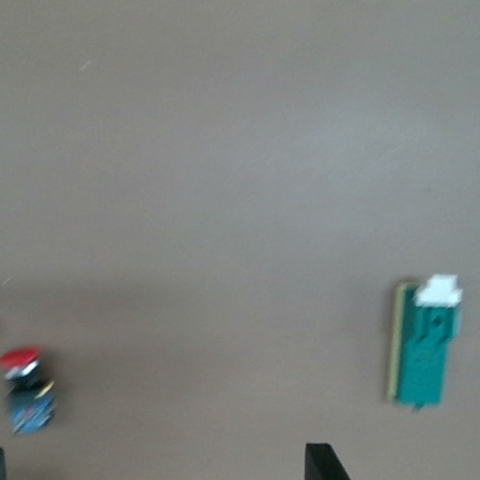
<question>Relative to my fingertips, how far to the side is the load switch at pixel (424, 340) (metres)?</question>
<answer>right by 0.24 metres</answer>
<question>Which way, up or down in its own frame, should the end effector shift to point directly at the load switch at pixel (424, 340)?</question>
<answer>down</answer>
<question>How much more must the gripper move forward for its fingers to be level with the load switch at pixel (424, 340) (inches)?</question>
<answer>about 13 inches</answer>
